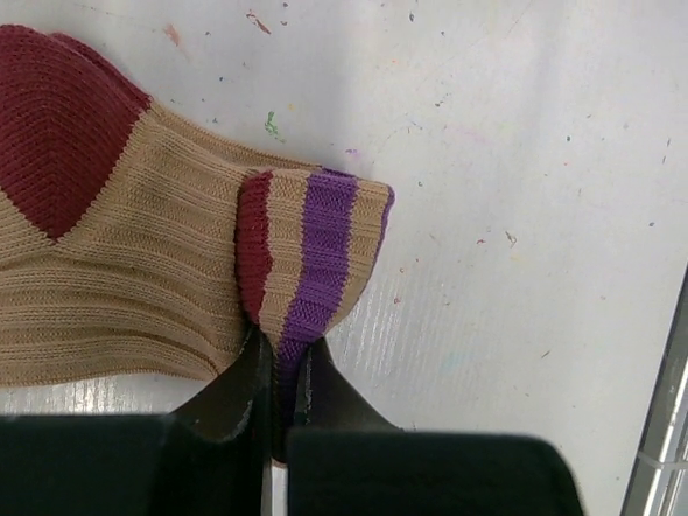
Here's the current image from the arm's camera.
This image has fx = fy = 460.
fingertips → the sock seen at <310, 227>: 0.042 m.
